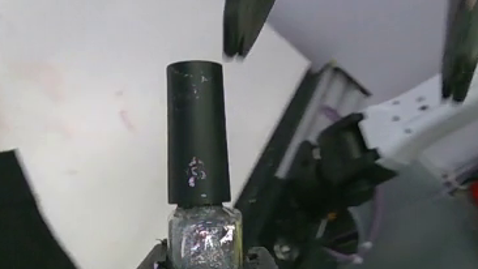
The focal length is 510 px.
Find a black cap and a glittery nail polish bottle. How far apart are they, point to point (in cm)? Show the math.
Black cap: pixel (199, 162), depth ~ 12.4 cm
Glittery nail polish bottle: pixel (204, 227), depth ~ 12.0 cm
Difference in the image plane ~ 1.6 cm
Depth difference = 12.4 - 12.0 = 0.4 cm
Total distance = sqrt(difference in the image plane**2 + depth difference**2) = sqrt(1.6**2 + 0.4**2) = 1.6 cm
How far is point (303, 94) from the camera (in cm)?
78.7
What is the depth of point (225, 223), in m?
0.122
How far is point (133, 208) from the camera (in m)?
0.528
